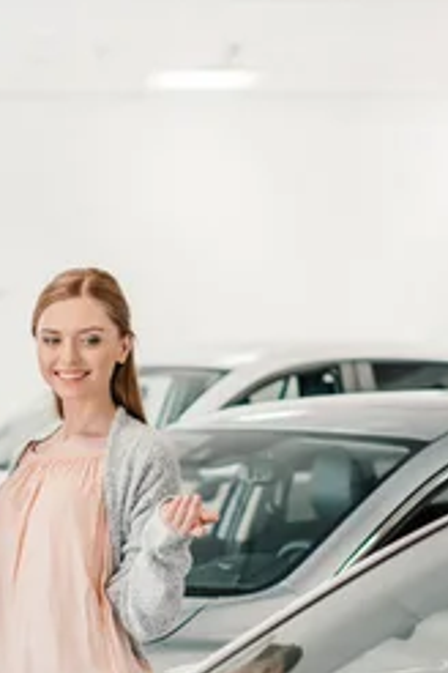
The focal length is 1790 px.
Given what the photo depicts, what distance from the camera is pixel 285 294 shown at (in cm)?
1536

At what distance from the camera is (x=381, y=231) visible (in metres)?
15.4

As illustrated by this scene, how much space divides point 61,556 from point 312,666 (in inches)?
28.1

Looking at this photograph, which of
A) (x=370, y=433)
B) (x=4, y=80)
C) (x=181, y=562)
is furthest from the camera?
(x=4, y=80)

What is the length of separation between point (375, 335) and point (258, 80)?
254 cm

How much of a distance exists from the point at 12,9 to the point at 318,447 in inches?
289

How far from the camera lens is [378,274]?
15.4 m

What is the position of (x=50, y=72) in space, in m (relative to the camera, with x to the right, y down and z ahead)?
(-1.32, -2.00, 13.61)

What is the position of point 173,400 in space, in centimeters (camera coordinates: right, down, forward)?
(-20, 26, 717)

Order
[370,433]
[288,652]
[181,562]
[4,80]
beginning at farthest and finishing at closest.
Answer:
[4,80] → [370,433] → [181,562] → [288,652]

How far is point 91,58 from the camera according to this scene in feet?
42.6

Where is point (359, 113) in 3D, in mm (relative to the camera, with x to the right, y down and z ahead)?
(1150, -1896, 15367)

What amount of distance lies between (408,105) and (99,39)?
160 inches

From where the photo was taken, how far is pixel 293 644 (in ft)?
6.95

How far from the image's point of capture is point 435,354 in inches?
314

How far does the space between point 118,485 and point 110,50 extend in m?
10.1

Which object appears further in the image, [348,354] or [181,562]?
[348,354]

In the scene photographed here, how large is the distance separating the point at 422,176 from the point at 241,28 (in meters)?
3.97

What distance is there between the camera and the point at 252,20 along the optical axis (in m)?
11.5

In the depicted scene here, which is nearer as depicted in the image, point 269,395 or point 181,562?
point 181,562

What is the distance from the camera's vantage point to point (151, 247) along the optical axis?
15229 millimetres

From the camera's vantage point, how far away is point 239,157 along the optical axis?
15.3m

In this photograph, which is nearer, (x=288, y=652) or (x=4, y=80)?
(x=288, y=652)
